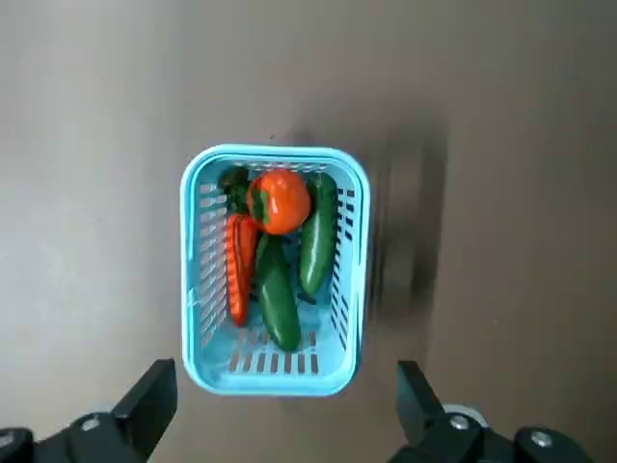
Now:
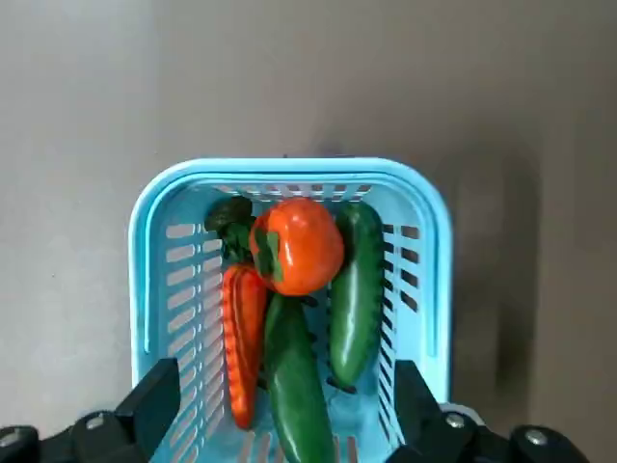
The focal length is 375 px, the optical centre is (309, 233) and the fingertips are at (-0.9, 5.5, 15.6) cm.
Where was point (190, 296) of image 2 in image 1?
[209, 232]
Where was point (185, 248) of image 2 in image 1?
[207, 200]
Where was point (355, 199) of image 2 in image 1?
[319, 170]
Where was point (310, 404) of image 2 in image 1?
[287, 304]
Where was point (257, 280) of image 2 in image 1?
[252, 223]
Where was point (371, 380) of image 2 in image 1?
[327, 295]
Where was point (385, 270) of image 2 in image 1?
[337, 218]
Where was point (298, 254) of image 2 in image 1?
[280, 206]
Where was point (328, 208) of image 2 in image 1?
[301, 176]
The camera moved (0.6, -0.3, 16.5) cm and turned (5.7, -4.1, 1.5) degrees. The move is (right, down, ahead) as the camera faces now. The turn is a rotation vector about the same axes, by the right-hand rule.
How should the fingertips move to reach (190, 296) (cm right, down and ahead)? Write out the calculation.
Match in image 1: (209, 232)
Lens distortion: small
Without the rotation = (209, 232) rotated by (-5.7, 4.1, -1.5) degrees = (237, 271)
Parallax in x = 237 - 190 = 47 px
Pixels from centre = 237 - 309 = -72 px
Depth = (focal length × move right - pixels from centre × move ahead) / parallax = (375 × 0.6 - (-72) × 16.5) / 47 = (225 - (-1188)) / 47 = 1413 / 47 = 30.1 cm
Right of the camera = (x - centre x) × depth / focal length = (190 - 309) × 30.1 / 375 = -9.6 cm
Down from the camera = (y - centre y) × depth / focal length = (296 - 233) × 30.1 / 375 = 5.1 cm
Offset = (right, down, depth) - fingertips = (-9.6, 5.1, 30.1) - (-0.9, 5.5, 15.6) = (-8.7, -0.4, 14.5) cm
Would the fingertips close on that exact spot? no
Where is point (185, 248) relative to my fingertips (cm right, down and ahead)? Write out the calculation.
Match in image 1: (207, 200)
Lens distortion: small
Without the rotation = (207, 200) rotated by (-5.7, 4.1, -1.5) degrees = (235, 240)
Parallax in x = 235 - 185 = 50 px
Pixels from centre = 235 - 309 = -74 px
Depth = (focal length × move right - pixels from centre × move ahead) / parallax = (375 × 0.6 - (-74) × 16.5) / 50 = (225 - (-1221)) / 50 = 1446 / 50 = 28.9 cm
Right of the camera = (x - centre x) × depth / focal length = (185 - 309) × 28.9 / 375 = -9.6 cm
Down from the camera = (y - centre y) × depth / focal length = (248 - 233) × 28.9 / 375 = 1.2 cm
Offset = (right, down, depth) - fingertips = (-9.6, 1.2, 28.9) - (-0.9, 5.5, 15.6) = (-8.7, -4.3, 13.3) cm
Would the fingertips close on that exact spot? no
